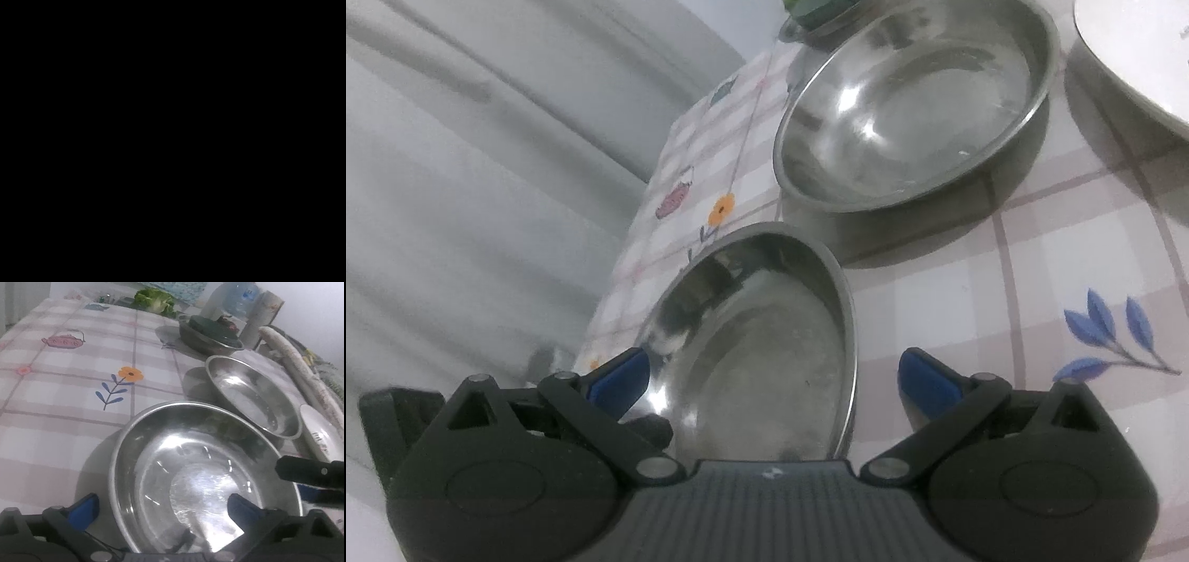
[request] What distance separates the white plate at (327, 435) from the camera, in centimetres? Return JSON.
[reply] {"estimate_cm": 39.8}
[request] How far into the scene is the checked counter cloth at (55, 390), counting from the camera, in centimetres? Return JSON.
[reply] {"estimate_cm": 21.4}
[request] Please report the distance between the lens and the dark covered bowl at (210, 334). (Unit: centimetres) Return JSON.
[reply] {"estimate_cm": 38.4}
[request] For this image, determine the depth of pixel (312, 347). (Unit: centimetres) Return JSON.
[reply] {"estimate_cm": 210.8}
[request] Relative to the camera, is pixel (200, 330) nearer than pixel (262, 487)? Return JSON.
[reply] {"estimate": false}
[request] distance camera pixel (210, 370)
(Unit: centimetres) Return JSON.
[reply] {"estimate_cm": 32.6}
[request] Which is nearer to us in this shot, pixel (236, 379) or pixel (197, 453)? Return JSON.
[reply] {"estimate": "pixel (197, 453)"}
